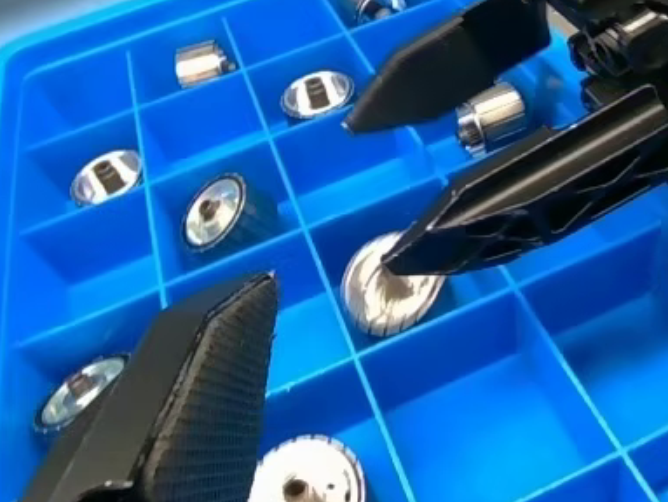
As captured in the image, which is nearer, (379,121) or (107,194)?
(379,121)

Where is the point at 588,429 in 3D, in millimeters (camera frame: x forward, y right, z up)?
(215, 81, -57)

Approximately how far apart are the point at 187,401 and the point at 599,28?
0.474ft

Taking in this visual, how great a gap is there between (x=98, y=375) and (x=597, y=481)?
16.5 centimetres

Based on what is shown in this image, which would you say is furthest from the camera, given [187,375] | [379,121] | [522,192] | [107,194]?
[107,194]

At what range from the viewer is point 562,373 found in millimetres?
219

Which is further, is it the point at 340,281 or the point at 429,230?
the point at 340,281

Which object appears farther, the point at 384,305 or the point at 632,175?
the point at 384,305

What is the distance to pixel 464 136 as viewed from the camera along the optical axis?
0.28 meters

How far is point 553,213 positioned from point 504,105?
0.11 meters

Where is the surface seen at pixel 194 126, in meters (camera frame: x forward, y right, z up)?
(0.336, -0.066, 0.060)

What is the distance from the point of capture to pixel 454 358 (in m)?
0.25

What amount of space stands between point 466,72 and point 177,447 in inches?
7.06

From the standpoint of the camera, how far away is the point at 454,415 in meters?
0.25

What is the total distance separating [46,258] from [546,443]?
0.21 metres

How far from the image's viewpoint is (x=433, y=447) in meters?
0.24

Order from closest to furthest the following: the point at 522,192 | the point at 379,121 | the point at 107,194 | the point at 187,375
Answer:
the point at 187,375 < the point at 522,192 < the point at 379,121 < the point at 107,194

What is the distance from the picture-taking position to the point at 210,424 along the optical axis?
7.9cm

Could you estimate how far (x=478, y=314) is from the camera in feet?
0.75

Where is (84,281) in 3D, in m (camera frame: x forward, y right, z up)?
(0.308, -0.105, -0.012)

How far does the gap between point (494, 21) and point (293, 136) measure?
0.380ft

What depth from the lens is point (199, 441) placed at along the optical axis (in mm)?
75

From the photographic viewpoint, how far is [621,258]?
0.23 metres
